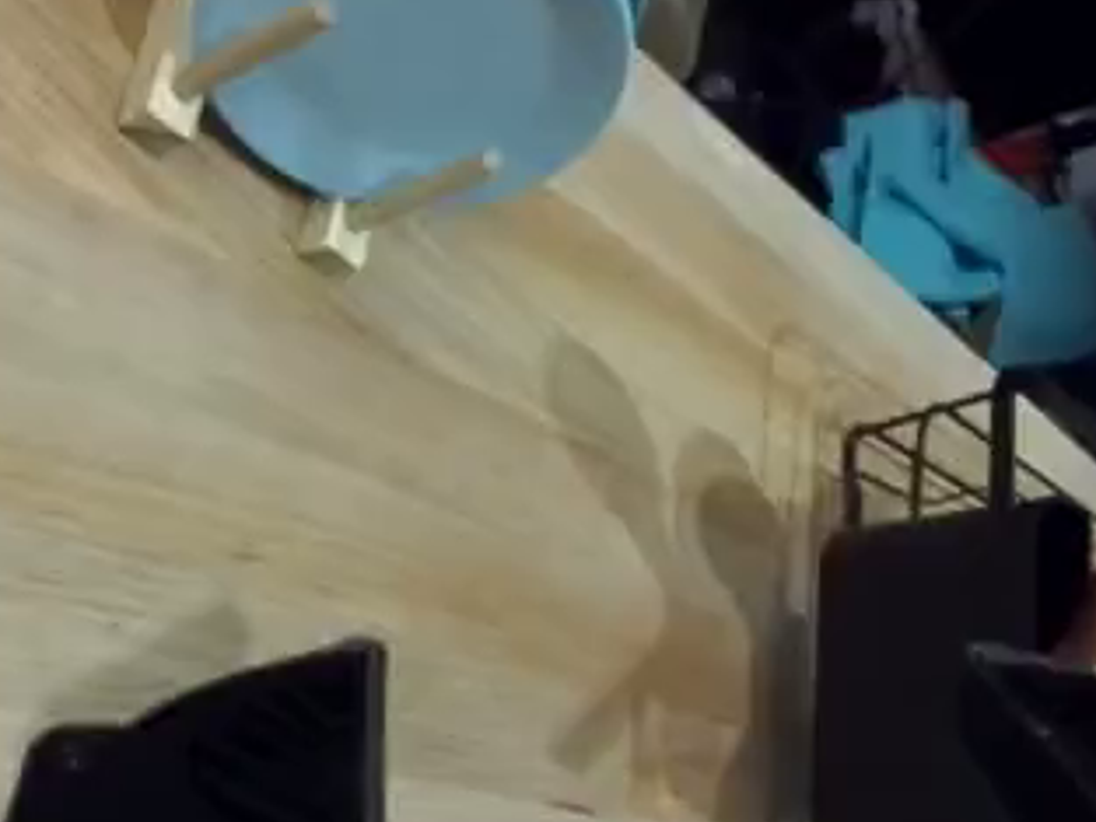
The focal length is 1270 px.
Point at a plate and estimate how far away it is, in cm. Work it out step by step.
Position in the image: (474, 54)
Edges: (239, 76), (625, 76)
Size in pixels = 625 - 239 = 386 px
Physical size ≈ 10.3 cm
Depth = focal length · physical size / size in pixels = 1270 · 10.3 / 386 = 33.9 cm
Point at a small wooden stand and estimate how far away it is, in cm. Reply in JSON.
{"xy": [334, 236], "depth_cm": 38.3}
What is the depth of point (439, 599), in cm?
42.8
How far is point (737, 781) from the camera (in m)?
0.557
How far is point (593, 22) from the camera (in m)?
0.319
